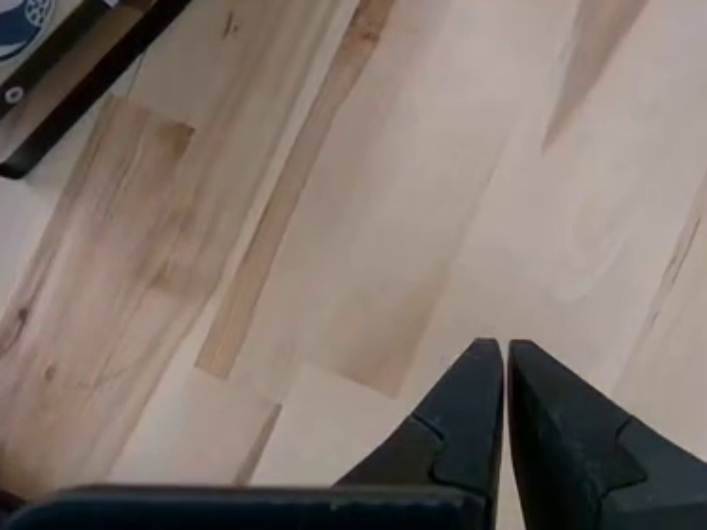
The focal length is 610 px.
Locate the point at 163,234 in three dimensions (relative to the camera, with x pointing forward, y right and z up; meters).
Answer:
(0.292, -0.084, 0.014)

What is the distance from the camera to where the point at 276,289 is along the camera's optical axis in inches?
11.14

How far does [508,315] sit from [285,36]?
0.16 metres

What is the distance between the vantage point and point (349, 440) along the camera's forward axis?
0.27 meters

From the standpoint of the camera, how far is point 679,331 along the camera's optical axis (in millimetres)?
252

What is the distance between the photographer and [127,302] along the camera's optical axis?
11.54 inches

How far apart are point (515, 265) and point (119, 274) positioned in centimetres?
17.8

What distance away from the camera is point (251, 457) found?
0.28 metres

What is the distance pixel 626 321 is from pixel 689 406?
47 millimetres

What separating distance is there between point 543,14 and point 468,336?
152 millimetres

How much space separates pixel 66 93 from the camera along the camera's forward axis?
0.939ft

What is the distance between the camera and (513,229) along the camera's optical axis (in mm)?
267

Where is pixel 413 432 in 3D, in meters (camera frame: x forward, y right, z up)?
(0.070, 0.007, -0.019)

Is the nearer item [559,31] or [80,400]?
[559,31]

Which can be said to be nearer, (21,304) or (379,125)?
(379,125)

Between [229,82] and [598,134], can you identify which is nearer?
[598,134]

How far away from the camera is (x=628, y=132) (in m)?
0.26

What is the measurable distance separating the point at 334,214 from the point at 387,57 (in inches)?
2.99

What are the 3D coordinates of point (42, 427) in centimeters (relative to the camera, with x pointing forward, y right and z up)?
(29.6, -13.6, -7.2)

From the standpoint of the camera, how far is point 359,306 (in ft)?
0.91

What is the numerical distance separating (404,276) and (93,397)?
148 millimetres
